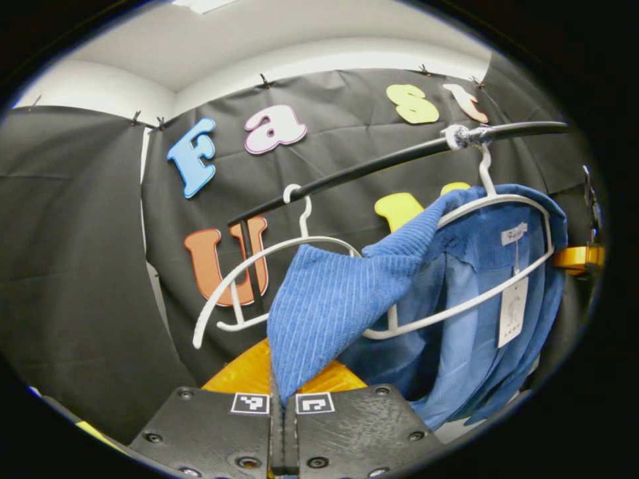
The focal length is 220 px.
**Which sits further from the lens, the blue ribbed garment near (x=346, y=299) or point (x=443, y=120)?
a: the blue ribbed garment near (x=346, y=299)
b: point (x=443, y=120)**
b

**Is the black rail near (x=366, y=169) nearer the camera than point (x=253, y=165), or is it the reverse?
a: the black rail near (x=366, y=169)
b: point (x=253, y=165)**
a

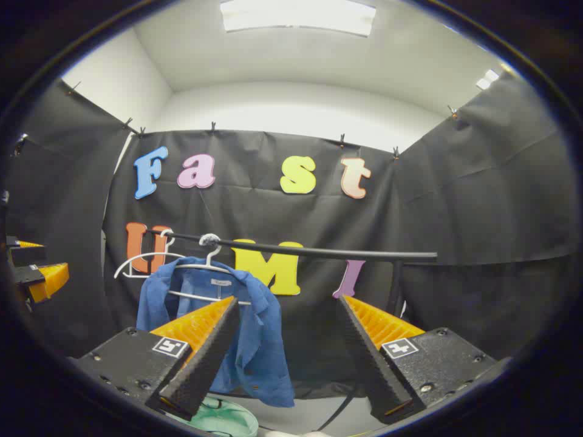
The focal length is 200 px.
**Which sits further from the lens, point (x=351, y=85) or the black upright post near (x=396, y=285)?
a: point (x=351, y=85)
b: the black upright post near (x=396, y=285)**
a

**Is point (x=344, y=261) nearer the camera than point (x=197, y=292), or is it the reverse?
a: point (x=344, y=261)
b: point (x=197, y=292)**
b

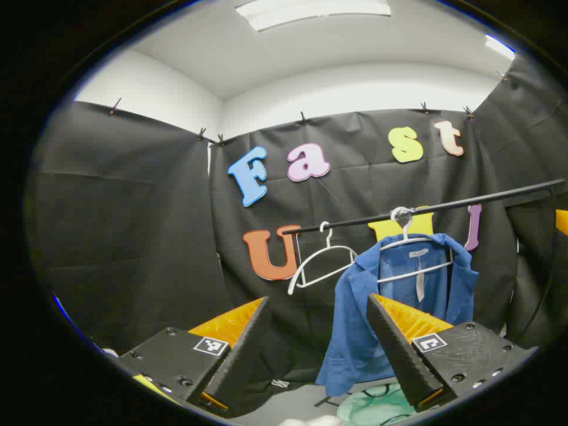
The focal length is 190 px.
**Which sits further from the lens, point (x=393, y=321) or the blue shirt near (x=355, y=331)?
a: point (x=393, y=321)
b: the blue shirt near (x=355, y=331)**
b

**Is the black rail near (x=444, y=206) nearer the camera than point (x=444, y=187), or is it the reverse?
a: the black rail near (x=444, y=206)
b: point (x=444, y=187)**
a

